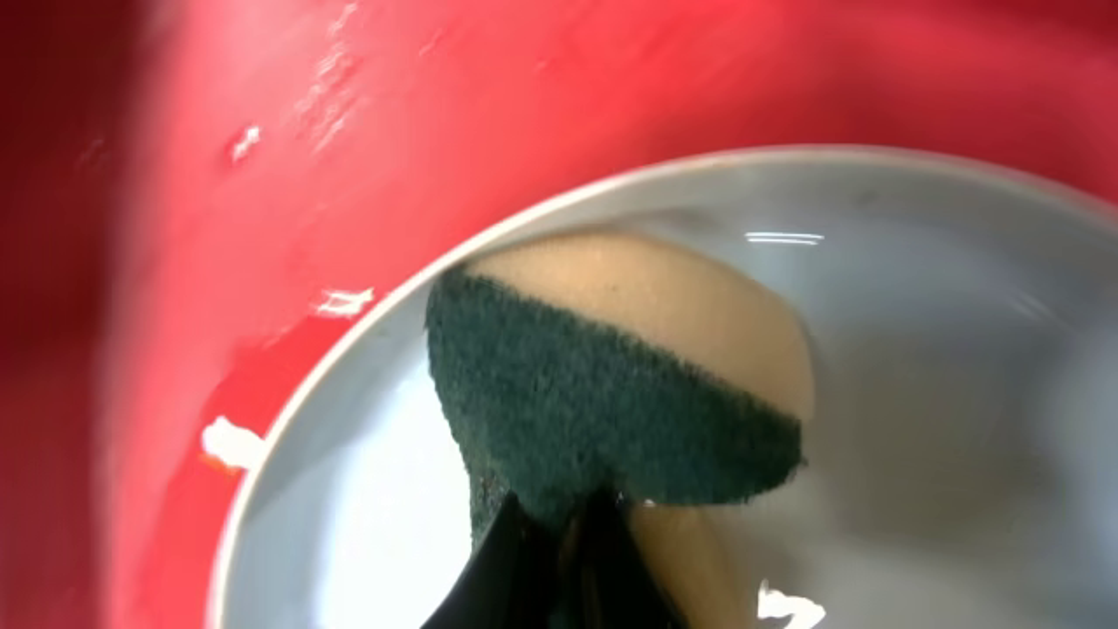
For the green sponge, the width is 60 millimetres.
